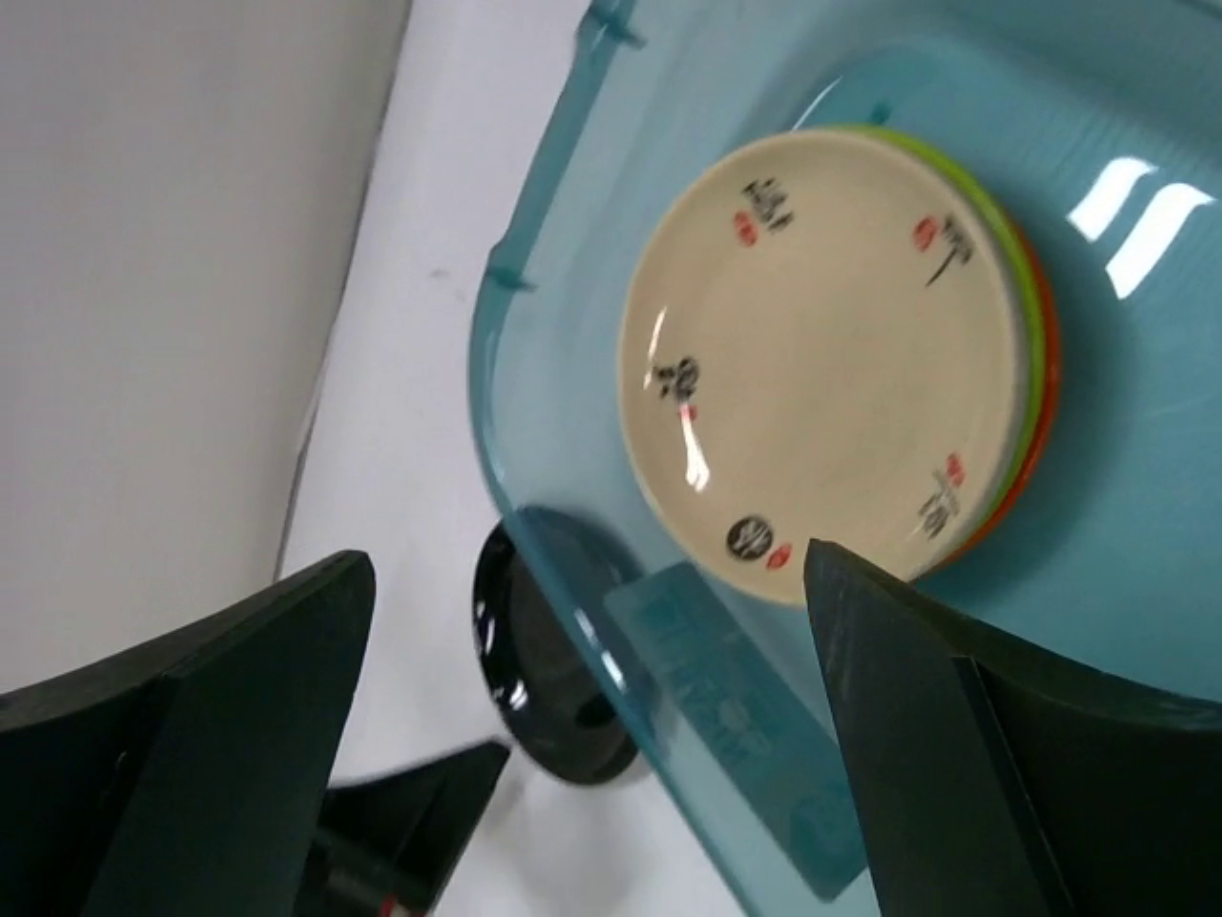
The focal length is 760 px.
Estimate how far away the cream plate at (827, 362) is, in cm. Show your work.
True size ≈ 15.6 cm
Edge pixels: (621, 413), (1053, 305)
Size in the image = √((1053 - 621)² + (413 - 305)²) = 445 px
Depth = focal length · true size / size in the image = 760 · 15.6 / 445 = 26.6 cm
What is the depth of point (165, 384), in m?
0.595
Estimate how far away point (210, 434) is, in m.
0.649
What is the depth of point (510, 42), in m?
0.413
